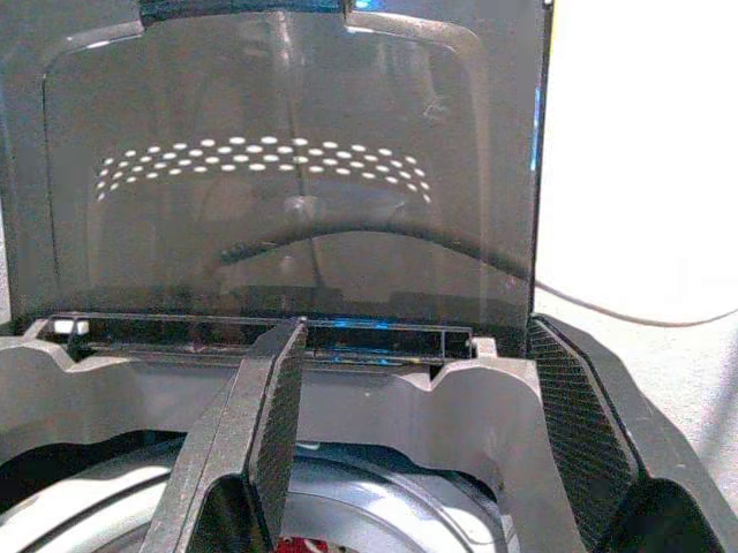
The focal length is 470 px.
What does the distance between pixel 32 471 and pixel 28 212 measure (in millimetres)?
217

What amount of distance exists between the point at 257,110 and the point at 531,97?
200mm

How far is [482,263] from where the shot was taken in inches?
13.81

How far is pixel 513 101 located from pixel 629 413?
29.6cm

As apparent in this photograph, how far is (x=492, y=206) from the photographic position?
343mm

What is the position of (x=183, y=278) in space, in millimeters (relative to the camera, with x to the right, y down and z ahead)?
(-155, 10, 387)

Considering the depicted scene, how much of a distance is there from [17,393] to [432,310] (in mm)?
330

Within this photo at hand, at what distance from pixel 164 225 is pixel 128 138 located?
0.236 ft

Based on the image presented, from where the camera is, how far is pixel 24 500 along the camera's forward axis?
38.2 cm

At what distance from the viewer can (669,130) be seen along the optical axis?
448 mm

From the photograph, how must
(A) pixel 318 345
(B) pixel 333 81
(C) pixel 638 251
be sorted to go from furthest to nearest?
(C) pixel 638 251 > (A) pixel 318 345 > (B) pixel 333 81

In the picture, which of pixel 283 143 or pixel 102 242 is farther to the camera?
pixel 102 242

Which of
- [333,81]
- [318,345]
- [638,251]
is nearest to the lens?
[333,81]

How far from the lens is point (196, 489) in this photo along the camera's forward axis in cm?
6.6

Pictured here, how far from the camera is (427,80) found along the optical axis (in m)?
0.331

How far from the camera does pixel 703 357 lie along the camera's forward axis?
43.5cm

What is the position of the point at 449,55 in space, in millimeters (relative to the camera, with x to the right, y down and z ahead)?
(56, -149, 327)

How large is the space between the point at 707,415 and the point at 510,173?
318 millimetres

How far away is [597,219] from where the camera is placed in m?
0.427

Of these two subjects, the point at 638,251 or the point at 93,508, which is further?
the point at 638,251

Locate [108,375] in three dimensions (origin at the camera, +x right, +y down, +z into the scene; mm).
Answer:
(-212, 88, 374)

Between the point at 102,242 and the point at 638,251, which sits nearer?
the point at 102,242

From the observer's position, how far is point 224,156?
1.190 feet
